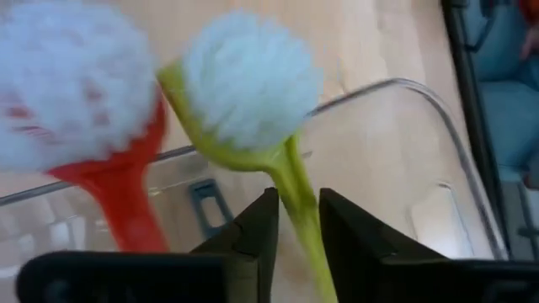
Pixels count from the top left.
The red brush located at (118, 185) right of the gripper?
No

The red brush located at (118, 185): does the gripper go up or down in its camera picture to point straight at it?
up

